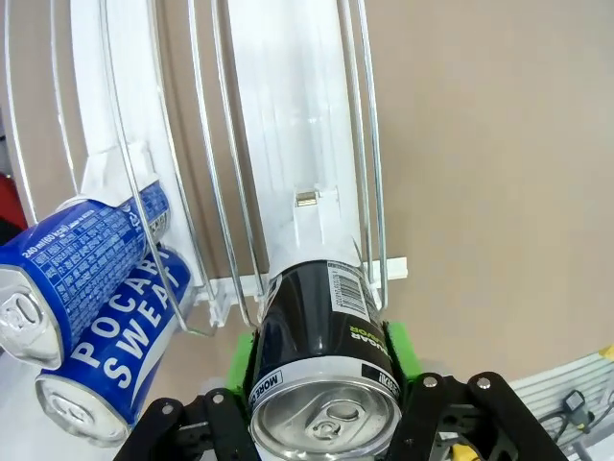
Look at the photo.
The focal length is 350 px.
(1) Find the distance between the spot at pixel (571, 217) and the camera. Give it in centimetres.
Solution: 24.0 centimetres
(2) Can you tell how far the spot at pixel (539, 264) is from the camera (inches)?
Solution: 10.1 inches
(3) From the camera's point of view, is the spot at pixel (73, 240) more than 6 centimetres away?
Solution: yes
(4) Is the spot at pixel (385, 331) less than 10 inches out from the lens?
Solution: yes
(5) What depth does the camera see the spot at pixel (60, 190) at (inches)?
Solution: 8.6 inches
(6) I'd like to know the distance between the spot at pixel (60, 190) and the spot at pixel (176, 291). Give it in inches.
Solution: 5.2 inches
